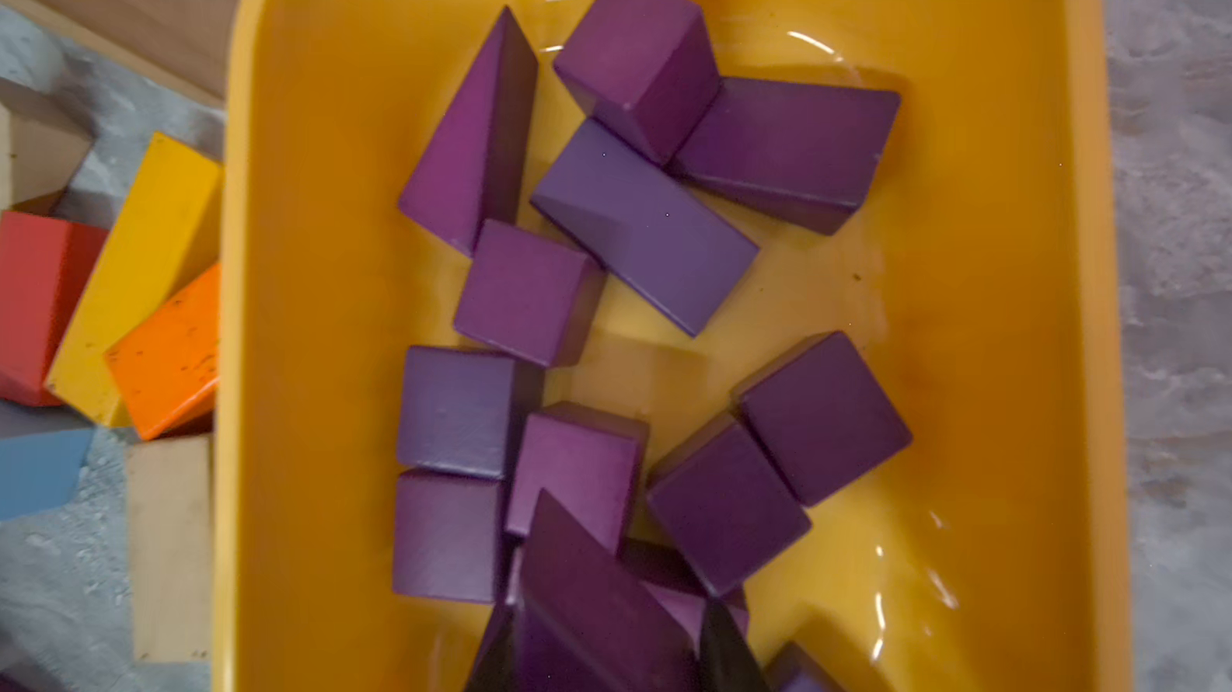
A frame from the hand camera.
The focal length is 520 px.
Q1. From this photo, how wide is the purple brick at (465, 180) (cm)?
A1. ~2.4 cm

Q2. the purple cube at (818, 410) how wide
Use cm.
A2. ~2.9 cm

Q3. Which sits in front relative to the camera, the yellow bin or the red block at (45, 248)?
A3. the yellow bin

